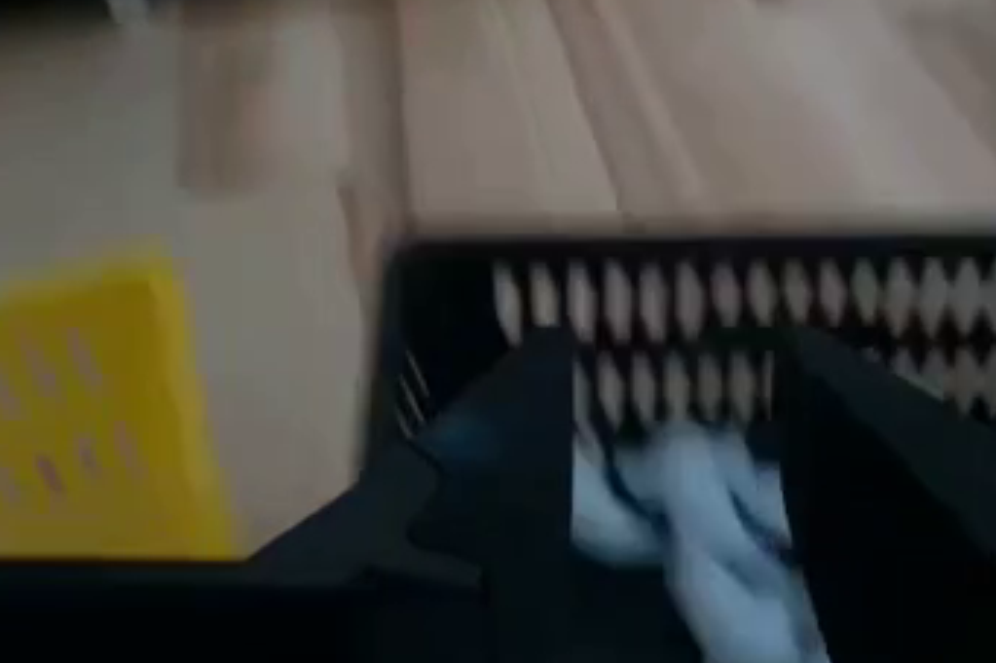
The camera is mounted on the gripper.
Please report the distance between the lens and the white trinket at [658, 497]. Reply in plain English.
18.6 cm, roughly.
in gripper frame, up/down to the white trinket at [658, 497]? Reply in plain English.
Around 6.4 cm down, I think.
